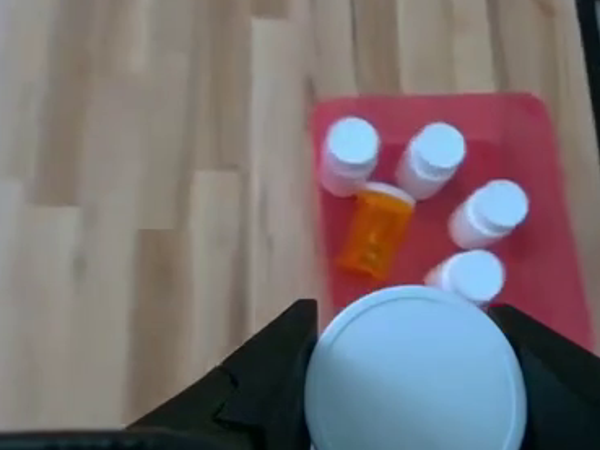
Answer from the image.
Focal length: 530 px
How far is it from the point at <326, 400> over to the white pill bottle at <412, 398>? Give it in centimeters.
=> ~1.3 centimeters
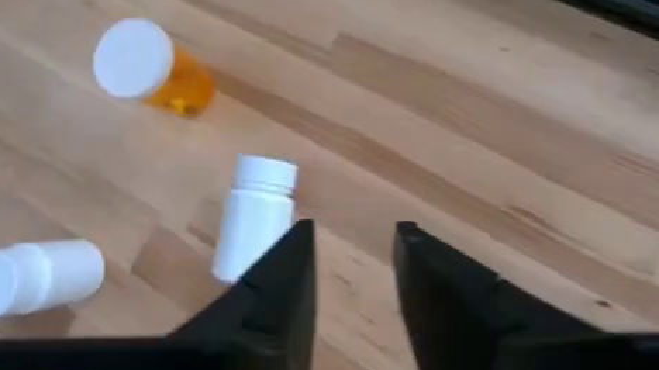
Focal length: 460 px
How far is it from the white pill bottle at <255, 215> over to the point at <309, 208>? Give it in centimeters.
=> ~4.0 centimeters
